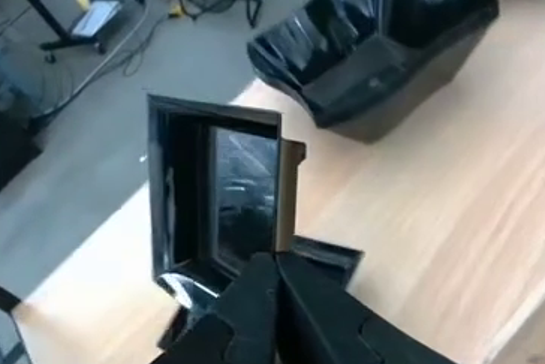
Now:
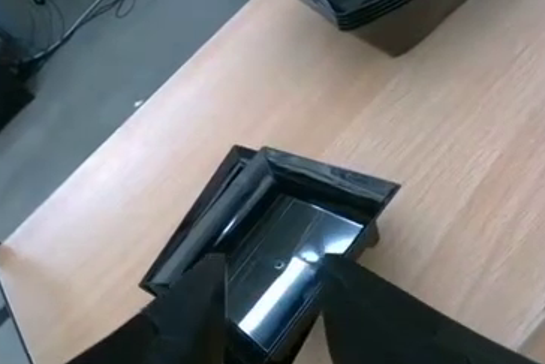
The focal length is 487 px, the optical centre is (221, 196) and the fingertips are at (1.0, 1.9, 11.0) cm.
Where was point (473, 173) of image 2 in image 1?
[429, 249]
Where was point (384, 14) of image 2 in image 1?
[356, 113]
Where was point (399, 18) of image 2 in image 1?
[368, 117]
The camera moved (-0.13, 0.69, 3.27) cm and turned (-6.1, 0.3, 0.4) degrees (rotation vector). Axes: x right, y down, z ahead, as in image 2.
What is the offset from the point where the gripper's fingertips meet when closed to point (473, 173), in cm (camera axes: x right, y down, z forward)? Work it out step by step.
In image 1: (429, 249)
Lens distortion: small
Corrected for the turn = (429, 249) rotated by (6.1, -0.3, -0.4) degrees = (425, 195)
Shift in x = 425 − 473 = -48 px
Pixels from centre = 425 − 221 = 204 px
Depth = (focal length × move right − pixels from centre × move ahead) ÷ shift = (487 × (-0.13) − 204 × 3.27) ÷ (-48) = (-63.31 − 667.08) ÷ (-48) = -730.39 ÷ (-48) = 15.2 cm
Right of the camera = (x − centre x) × depth ÷ focal length = (473 − 221) × 15.2 ÷ 487 = 7.9 cm
Down from the camera = (y − centre y) × depth ÷ focal length = (173 − 196) × 15.2 ÷ 487 = -0.7 cm
Offset = (right, down, depth) − fingertips = (7.9, -0.7, 15.2) − (1.0, 1.9, 11.0) = (6.9, -2.6, 4.2) cm
Would closing now pinch that exact spot? no
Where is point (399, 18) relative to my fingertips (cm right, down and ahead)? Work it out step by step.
In image 1: (368, 117)
Lens distortion: small
Corrected for the turn = (368, 117) rotated by (6.1, -0.3, -0.4) degrees = (368, 62)
Shift in y = 62 − 18 = 44 px
Pixels from centre = 62 − 196 = -134 px
Depth = (focal length × move down − pixels from centre × move ahead) ÷ shift = (487 × 0.69 − (-134) × 3.27) ÷ 44 = (336.03 − (-438.18)) ÷ 44 = 774.21 ÷ 44 = 17.6 cm
Right of the camera = (x − centre x) × depth ÷ focal length = (399 − 221) × 17.6 ÷ 487 = 6.4 cm
Down from the camera = (y − centre y) × depth ÷ focal length = (18 − 196) × 17.6 ÷ 487 = -6.4 cm
Offset = (right, down, depth) − fingertips = (6.4, -6.4, 17.6) − (1.0, 1.9, 11.0) = (5.4, -8.3, 6.6) cm
Would closing now pinch that exact spot? no
